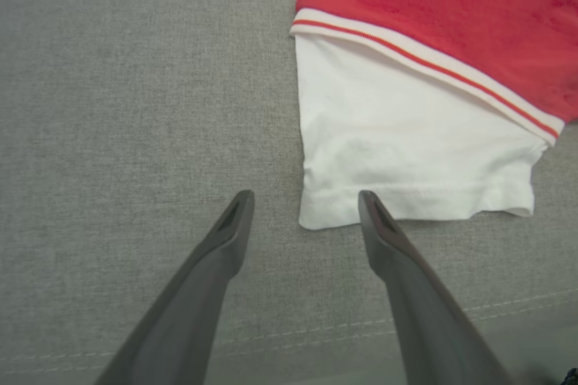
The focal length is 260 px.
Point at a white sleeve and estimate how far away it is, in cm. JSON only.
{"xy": [410, 144], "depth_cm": 12.6}
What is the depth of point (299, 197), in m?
0.126
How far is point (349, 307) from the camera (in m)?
0.123
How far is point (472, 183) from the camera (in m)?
0.124
